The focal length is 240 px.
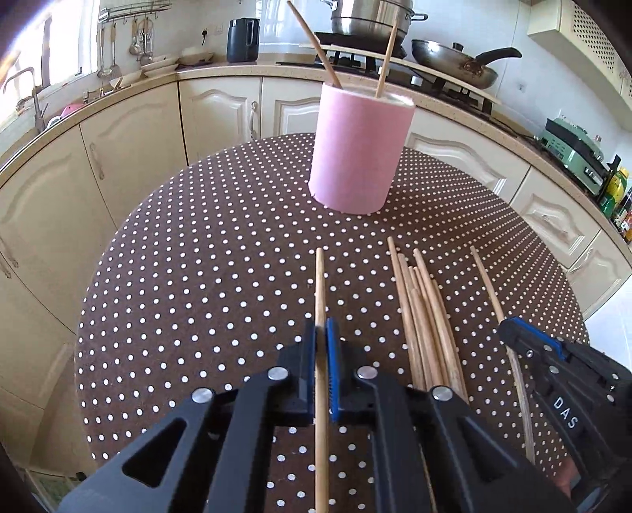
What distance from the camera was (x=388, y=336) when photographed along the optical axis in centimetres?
14.7

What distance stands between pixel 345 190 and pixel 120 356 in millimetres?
217

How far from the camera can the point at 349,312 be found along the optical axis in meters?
0.15

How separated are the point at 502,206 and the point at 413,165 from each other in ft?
0.55

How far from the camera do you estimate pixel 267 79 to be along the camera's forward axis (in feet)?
1.82

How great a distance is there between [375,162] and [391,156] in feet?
0.05

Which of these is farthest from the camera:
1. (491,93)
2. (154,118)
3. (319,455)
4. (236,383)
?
(491,93)

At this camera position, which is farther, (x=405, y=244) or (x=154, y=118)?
(x=154, y=118)

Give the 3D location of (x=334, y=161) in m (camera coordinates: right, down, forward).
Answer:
(0.014, -0.086, 0.190)

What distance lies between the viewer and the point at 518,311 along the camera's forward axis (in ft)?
0.56

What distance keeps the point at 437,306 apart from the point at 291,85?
2.264 ft

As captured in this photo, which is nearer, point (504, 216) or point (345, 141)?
point (345, 141)

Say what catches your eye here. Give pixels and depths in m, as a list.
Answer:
- pink cylindrical holder [362,150]: 0.174 m
- single wooden chopstick [320,292]: 0.147 m
- polka-dot tablecloth [198,276]: 0.156 m

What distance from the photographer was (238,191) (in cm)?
22.4

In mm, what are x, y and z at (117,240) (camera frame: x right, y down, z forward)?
(-184, -22, 165)

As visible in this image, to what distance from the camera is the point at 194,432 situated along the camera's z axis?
4.4 cm

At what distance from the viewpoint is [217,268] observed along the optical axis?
164mm

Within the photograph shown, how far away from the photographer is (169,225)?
7.27 inches
